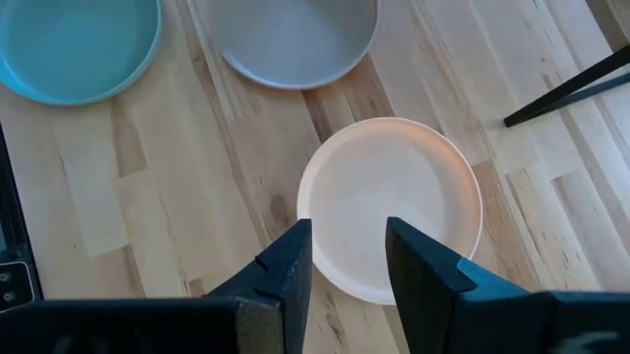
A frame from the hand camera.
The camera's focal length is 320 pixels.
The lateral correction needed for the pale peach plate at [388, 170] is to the right.
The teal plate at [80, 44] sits 40.7 centimeters from the gripper's fingertips.
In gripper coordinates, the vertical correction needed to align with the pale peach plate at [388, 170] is 5.8 centimeters down.
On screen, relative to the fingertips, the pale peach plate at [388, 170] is higher.
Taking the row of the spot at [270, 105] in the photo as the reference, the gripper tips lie below it.
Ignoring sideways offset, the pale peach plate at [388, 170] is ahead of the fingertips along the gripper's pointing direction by 22.9 centimeters.
